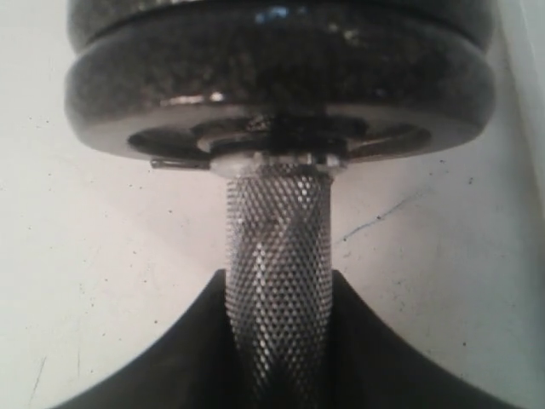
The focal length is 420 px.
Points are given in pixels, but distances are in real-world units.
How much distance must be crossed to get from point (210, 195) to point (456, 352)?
109 mm

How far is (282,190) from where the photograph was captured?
8.3 cm

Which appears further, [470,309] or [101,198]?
[101,198]

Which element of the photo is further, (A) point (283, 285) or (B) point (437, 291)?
(B) point (437, 291)

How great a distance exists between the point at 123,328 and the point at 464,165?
0.153 m

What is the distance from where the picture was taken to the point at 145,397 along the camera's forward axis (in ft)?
0.205

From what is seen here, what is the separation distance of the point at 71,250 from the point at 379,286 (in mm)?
140

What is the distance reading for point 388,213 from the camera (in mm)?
160

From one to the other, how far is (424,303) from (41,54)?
22.6 centimetres

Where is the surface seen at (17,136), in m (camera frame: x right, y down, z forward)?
(-0.133, -0.026, 0.223)

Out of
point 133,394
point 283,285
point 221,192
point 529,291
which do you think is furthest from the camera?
point 221,192

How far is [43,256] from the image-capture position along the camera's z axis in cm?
20.2

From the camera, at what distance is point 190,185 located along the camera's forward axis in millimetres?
184

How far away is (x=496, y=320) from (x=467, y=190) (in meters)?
0.045

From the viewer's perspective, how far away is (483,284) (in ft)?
0.478

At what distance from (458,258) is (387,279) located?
0.085 feet

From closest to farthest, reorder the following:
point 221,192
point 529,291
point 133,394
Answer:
point 133,394 < point 529,291 < point 221,192

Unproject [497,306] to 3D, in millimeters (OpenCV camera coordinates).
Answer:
(77, 41, 143)

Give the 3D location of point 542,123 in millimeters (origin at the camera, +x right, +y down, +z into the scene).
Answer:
(96, -22, 149)

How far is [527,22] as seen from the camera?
0.156m

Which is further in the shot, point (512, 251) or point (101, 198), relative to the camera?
point (101, 198)

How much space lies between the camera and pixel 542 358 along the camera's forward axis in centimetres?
13.6

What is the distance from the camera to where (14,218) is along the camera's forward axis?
0.212 m
